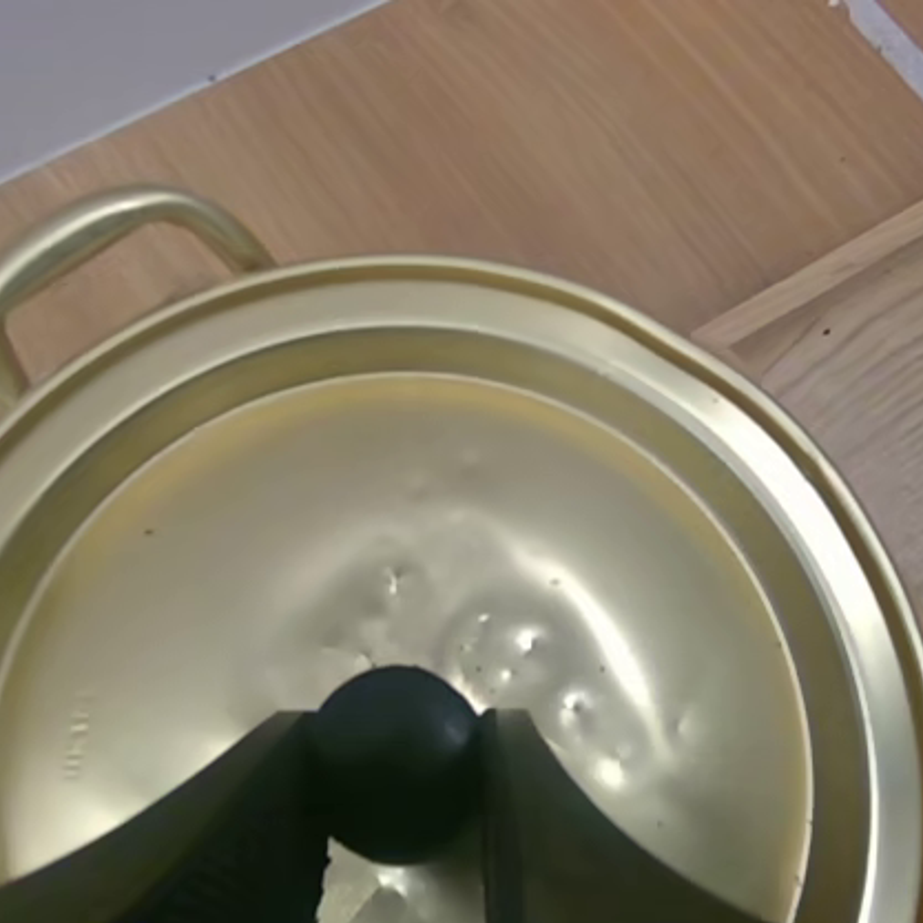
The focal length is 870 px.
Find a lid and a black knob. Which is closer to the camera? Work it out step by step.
Lid: at (328, 470), depth ≈ 14.5 cm
Black knob: at (397, 731), depth ≈ 11.4 cm
Depths: 11.4 < 14.5
Closer: black knob
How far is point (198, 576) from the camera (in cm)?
14.1
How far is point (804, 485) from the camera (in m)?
0.145
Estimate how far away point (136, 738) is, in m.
0.135
